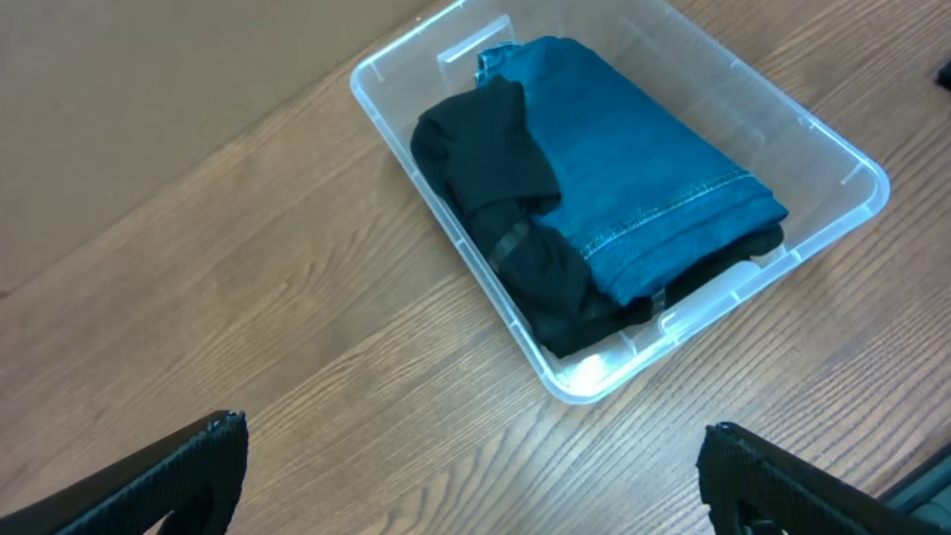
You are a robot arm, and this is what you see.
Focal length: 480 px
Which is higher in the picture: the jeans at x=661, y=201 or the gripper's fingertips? the jeans at x=661, y=201
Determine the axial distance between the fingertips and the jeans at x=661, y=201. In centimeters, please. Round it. 31 cm
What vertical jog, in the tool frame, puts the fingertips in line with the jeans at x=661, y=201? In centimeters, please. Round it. 5 cm down
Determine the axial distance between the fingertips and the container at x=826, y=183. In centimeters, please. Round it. 29 cm
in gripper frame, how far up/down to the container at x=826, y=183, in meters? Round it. 0.03 m down
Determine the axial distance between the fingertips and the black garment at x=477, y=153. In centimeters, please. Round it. 35 cm
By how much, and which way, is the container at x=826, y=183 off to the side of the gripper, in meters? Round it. 0.27 m right
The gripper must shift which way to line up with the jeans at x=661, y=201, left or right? right
